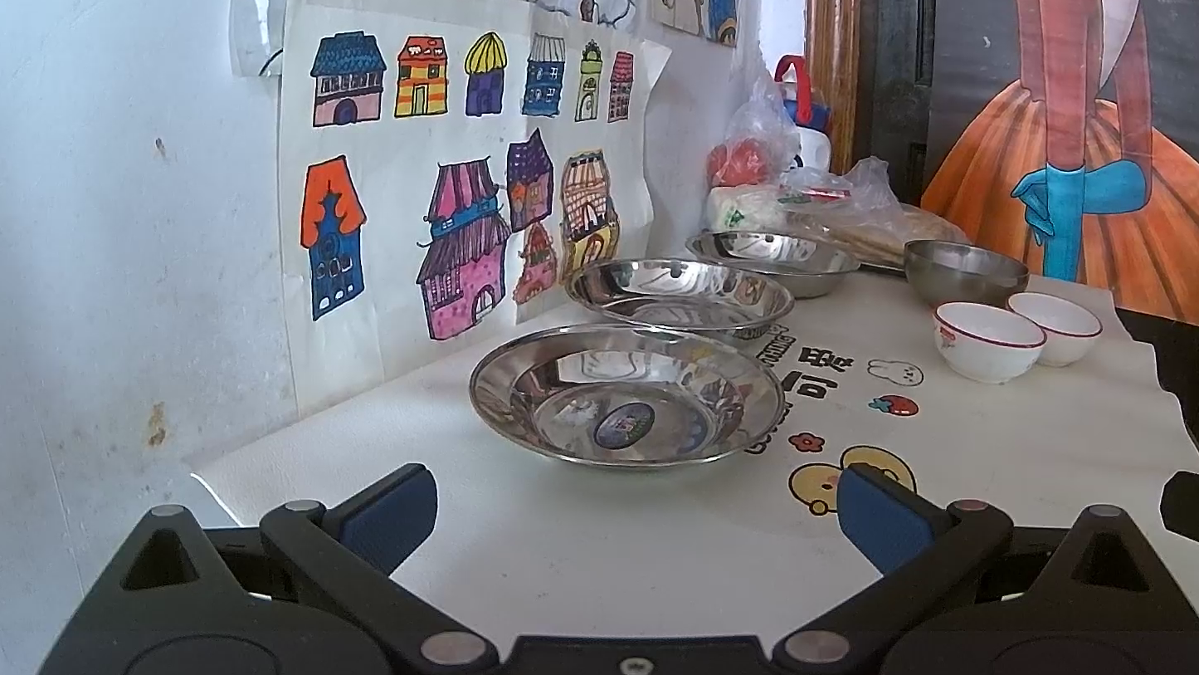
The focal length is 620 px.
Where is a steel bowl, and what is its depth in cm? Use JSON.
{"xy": [631, 398], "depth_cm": 35.1}
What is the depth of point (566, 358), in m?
0.361
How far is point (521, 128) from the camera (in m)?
0.404
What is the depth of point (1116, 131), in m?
0.774
